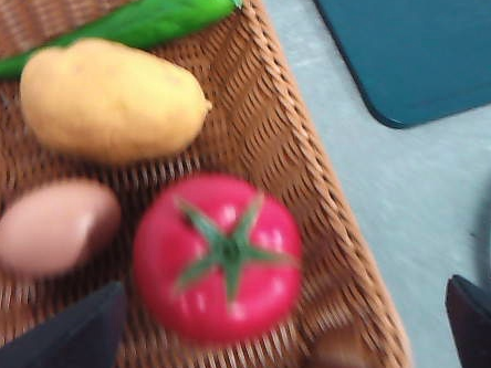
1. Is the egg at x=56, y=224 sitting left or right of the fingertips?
left
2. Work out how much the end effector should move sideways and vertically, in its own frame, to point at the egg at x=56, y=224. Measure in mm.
Move 113 millimeters left and 39 millimeters down.
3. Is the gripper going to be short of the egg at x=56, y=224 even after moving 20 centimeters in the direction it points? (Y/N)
N.
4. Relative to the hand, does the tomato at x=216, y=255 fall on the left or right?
From what I can see, left.
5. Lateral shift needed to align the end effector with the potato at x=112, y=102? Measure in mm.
Close to 89 millimeters left.
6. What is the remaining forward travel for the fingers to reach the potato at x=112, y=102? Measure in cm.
About 14.4 centimeters along the axis.
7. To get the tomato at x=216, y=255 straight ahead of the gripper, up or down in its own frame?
It's down.
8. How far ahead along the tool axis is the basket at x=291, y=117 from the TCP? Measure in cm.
Around 15.9 centimeters forward.
